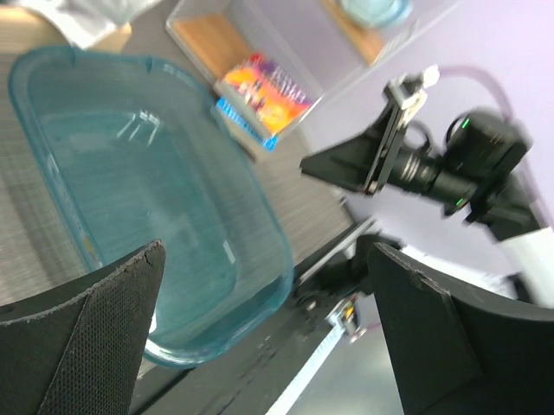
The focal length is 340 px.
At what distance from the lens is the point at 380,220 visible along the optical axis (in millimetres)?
868

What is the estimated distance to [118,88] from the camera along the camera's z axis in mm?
442

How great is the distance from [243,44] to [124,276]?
30.43 inches

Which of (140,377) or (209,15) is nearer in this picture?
(140,377)

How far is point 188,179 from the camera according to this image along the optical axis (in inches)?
19.91

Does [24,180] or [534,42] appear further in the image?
[534,42]

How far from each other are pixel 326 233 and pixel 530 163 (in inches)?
16.90

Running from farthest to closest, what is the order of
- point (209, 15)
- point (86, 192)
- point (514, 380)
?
point (209, 15)
point (86, 192)
point (514, 380)

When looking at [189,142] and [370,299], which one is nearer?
[189,142]

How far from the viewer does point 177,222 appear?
461 millimetres

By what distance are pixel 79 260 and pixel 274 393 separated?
0.30 m

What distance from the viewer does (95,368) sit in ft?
0.30

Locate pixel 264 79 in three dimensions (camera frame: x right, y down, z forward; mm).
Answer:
(-26, -252, 659)

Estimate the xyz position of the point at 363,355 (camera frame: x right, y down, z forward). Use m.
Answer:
(0.155, 0.266, 0.614)

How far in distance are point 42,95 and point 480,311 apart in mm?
439

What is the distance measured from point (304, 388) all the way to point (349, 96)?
2.070ft

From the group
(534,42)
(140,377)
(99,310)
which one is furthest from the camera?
(534,42)

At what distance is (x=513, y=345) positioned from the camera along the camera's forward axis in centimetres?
6.2

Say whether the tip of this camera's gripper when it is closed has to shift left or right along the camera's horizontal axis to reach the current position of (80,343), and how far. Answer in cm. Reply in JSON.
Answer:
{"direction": "left", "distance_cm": 4.6}

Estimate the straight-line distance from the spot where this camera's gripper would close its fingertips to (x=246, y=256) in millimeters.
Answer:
376

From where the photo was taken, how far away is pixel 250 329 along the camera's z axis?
38.1 centimetres

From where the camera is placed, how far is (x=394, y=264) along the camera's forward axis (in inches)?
4.75

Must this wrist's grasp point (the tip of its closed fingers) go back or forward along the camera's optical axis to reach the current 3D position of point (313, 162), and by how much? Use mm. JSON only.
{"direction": "forward", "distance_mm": 236}

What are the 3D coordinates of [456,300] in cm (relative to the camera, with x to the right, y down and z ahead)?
(4.4, 2.3, 8.3)

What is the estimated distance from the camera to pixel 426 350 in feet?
0.32

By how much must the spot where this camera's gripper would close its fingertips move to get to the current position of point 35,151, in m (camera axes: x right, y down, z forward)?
(-0.208, -0.069, 0.145)

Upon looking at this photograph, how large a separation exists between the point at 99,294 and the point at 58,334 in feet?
0.06
